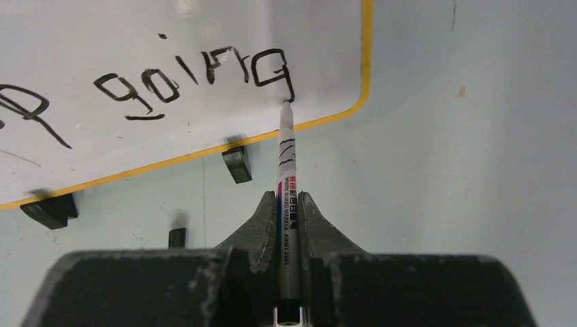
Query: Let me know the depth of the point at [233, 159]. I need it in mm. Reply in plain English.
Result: 206 mm, roughly.
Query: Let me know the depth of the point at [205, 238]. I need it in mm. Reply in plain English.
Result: 239 mm, roughly.
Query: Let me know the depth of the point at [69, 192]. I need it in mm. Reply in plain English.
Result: 219 mm, roughly.
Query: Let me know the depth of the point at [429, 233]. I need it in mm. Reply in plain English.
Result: 234 mm, roughly.
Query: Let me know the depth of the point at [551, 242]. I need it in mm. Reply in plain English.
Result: 231 mm, roughly.
